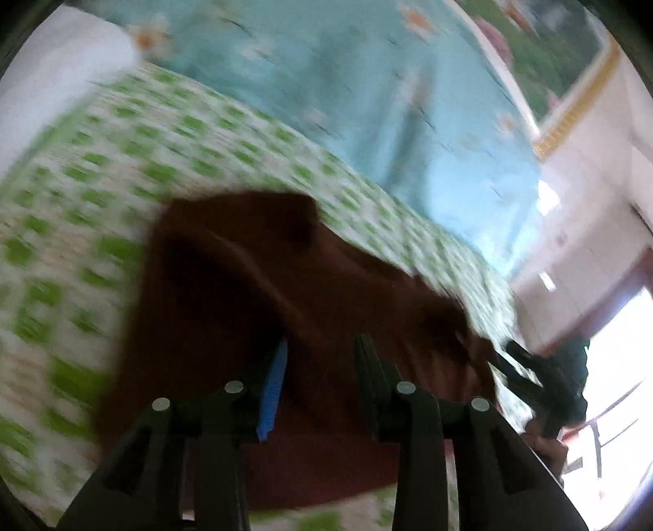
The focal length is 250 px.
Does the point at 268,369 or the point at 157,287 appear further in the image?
the point at 157,287

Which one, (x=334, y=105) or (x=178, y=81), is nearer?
(x=178, y=81)

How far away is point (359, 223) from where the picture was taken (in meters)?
0.356

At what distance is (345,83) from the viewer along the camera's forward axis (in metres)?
0.295

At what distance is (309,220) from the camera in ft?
0.784

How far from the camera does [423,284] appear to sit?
15.25 inches

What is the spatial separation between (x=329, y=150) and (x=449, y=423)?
408 mm

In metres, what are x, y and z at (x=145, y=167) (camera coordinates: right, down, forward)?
(-0.168, -0.102, 0.181)

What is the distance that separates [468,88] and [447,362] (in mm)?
468

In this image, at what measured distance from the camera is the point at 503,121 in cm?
37.7

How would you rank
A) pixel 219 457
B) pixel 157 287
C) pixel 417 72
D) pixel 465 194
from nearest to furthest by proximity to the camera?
1. pixel 219 457
2. pixel 157 287
3. pixel 417 72
4. pixel 465 194

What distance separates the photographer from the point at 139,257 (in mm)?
149

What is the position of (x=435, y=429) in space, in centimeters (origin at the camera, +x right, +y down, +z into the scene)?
(3.3, 4.4, 5.7)

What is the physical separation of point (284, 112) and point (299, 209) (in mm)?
207

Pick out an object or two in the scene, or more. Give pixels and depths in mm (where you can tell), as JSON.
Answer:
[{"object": "dark red garment", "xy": [253, 294], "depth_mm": 165}, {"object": "green-checked bedspread", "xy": [74, 196]}, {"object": "blue floral quilt", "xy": [367, 102], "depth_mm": 323}]

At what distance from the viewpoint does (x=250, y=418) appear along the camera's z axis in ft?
0.227

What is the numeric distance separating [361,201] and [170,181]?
0.914ft

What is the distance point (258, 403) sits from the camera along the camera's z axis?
0.247 ft
